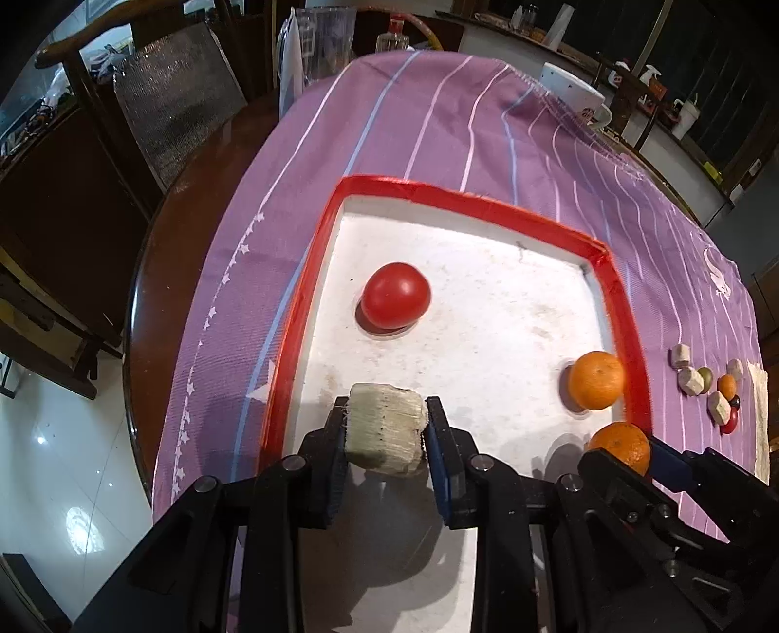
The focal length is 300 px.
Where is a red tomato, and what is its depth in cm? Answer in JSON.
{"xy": [396, 301], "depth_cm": 13.5}
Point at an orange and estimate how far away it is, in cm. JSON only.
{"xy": [596, 380], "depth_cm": 13.0}
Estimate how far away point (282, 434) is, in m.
0.11
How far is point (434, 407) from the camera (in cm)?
11.0
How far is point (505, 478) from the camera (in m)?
0.07
